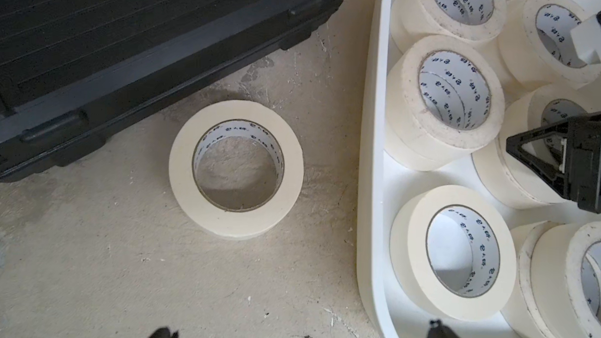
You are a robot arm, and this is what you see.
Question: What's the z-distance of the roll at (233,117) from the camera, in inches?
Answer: 12

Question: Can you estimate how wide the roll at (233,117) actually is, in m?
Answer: 0.12

